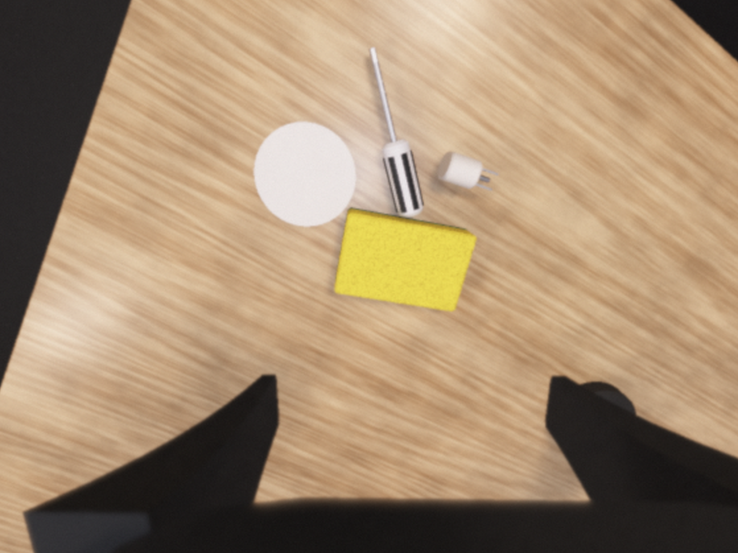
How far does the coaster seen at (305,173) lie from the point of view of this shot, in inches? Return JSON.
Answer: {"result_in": 13}
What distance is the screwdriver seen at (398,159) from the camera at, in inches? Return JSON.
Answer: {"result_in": 12}
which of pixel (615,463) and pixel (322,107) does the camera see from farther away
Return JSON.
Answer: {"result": "pixel (322,107)"}
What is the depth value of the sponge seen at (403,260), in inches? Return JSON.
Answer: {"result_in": 13}
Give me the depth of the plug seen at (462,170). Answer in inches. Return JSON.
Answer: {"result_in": 12}
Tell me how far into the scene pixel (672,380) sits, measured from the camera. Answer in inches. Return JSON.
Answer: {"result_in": 17}
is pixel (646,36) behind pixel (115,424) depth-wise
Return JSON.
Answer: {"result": false}
